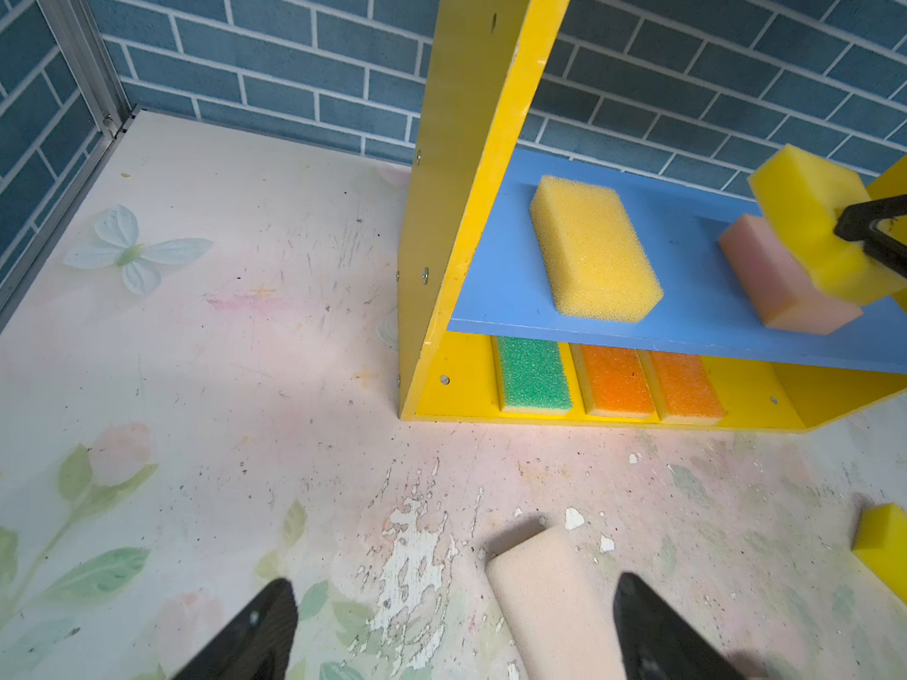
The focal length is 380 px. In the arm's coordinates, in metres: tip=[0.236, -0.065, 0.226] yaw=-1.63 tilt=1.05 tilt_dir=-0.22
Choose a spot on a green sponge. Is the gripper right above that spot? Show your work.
Green sponge: pixel (531, 378)
Spot straight below the gripper: (364, 617)
Error right in the picture ≈ 0.137 m
Error up in the picture ≈ 0.186 m
Picture right, in the arm's axes = (cos(yaw), sin(yaw)) = (cos(-1.63), sin(-1.63)) = (-0.059, -0.998)
Picture up, in the arm's axes = (-sin(yaw), cos(yaw)) = (0.998, -0.059)
Move = error right × picture right + error up × picture up = 0.137 × (-0.059, -0.998) + 0.186 × (0.998, -0.059) = (0.178, -0.148) m
New position = tip + move = (0.236, -0.065) + (0.178, -0.148) = (0.414, -0.213) m
Distance to move = √(0.178² + (-0.148)²) = 0.231 m
Lined up (within 0.02 m)? 0.231 ≥ 0.02, so no
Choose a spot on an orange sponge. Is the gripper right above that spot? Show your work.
Orange sponge: pixel (607, 366)
Spot straight below the gripper: (364, 617)
Error right in the picture ≈ 0.229 m
Error up in the picture ≈ 0.213 m
Picture right, in the arm's axes = (cos(yaw), sin(yaw)) = (cos(-1.63), sin(-1.63)) = (-0.059, -0.998)
Picture up, in the arm's axes = (-sin(yaw), cos(yaw)) = (0.998, -0.059)
Move = error right × picture right + error up × picture up = 0.229 × (-0.059, -0.998) + 0.213 × (0.998, -0.059) = (0.199, -0.241) m
New position = tip + move = (0.236, -0.065) + (0.199, -0.241) = (0.435, -0.306) m
Distance to move = √(0.199² + (-0.241)²) = 0.313 m
Lined up (within 0.02 m)? 0.313 ≥ 0.02, so no
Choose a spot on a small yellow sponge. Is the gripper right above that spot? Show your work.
Small yellow sponge: pixel (603, 279)
Spot straight below the gripper: (364, 617)
Error right in the picture ≈ 0.121 m
Error up in the picture ≈ 0.175 m
Picture right, in the arm's axes = (cos(yaw), sin(yaw)) = (cos(-1.63), sin(-1.63)) = (-0.059, -0.998)
Picture up, in the arm's axes = (-sin(yaw), cos(yaw)) = (0.998, -0.059)
Move = error right × picture right + error up × picture up = 0.121 × (-0.059, -0.998) + 0.175 × (0.998, -0.059) = (0.168, -0.131) m
New position = tip + move = (0.236, -0.065) + (0.168, -0.131) = (0.404, -0.196) m
Distance to move = √(0.168² + (-0.131)²) = 0.213 m
Lined up (within 0.02 m)? 0.213 ≥ 0.02, so no
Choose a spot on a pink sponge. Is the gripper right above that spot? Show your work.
Pink sponge: pixel (792, 305)
Spot straight below the gripper: (364, 617)
Error right in the picture ≈ 0.291 m
Error up in the picture ≈ 0.191 m
Picture right, in the arm's axes = (cos(yaw), sin(yaw)) = (cos(-1.63), sin(-1.63)) = (-0.059, -0.998)
Picture up, in the arm's axes = (-sin(yaw), cos(yaw)) = (0.998, -0.059)
Move = error right × picture right + error up × picture up = 0.291 × (-0.059, -0.998) + 0.191 × (0.998, -0.059) = (0.173, -0.302) m
New position = tip + move = (0.236, -0.065) + (0.173, -0.302) = (0.409, -0.367) m
Distance to move = √(0.173² + (-0.302)²) = 0.348 m
Lined up (within 0.02 m)? 0.348 ≥ 0.02, so no
